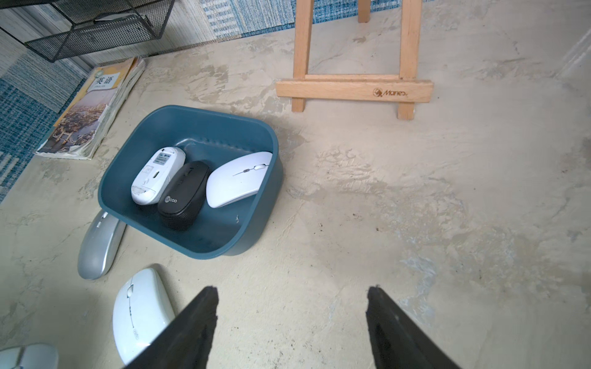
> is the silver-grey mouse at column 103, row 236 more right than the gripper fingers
No.
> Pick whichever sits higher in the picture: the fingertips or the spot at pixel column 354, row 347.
The fingertips.
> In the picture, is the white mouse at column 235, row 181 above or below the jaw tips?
Above.
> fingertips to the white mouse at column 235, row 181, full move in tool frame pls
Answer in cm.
Left: 7.9 centimeters / down: 3.6 centimeters / forward: 18.9 centimeters.
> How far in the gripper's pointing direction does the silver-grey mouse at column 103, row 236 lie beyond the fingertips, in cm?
About 17.7 centimeters.
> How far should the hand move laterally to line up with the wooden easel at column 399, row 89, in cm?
Right: 12.1 centimeters.
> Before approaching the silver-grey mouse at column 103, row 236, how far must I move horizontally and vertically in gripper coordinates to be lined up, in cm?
Left: 28.2 centimeters / down: 11.6 centimeters.
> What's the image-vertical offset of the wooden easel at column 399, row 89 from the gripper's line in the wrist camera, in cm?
Up: 7.1 centimeters.
